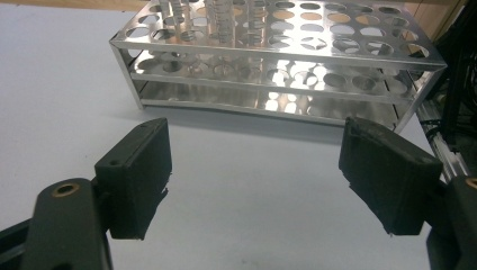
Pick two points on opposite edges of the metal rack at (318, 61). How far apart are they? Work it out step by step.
Real span ≈ 24.0 cm
Edges: (110, 41), (440, 71)
Apparent span = √((440 - 110)² + (71 - 41)²) = 331 px
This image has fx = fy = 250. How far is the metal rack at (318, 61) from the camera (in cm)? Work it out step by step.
Depth = focal length × real span / apparent span = 250 × 24.0 / 331 = 18.1 cm
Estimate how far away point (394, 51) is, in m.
0.170
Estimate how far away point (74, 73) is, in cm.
28.7
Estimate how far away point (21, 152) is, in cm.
21.1
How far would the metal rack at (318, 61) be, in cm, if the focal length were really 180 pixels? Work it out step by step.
Depth = focal length × real span / apparent span = 180 × 24.0 / 331 = 13.1 cm
